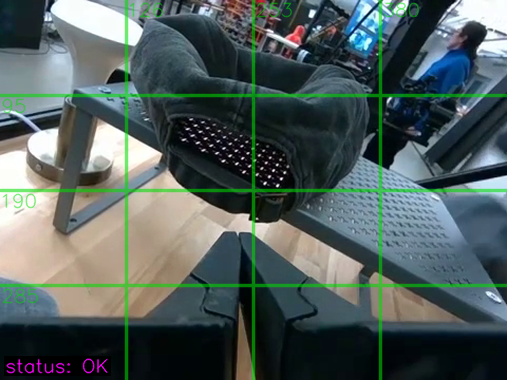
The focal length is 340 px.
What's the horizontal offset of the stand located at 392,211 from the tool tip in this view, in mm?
right: 147 mm

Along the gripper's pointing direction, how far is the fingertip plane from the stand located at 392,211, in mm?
166 mm

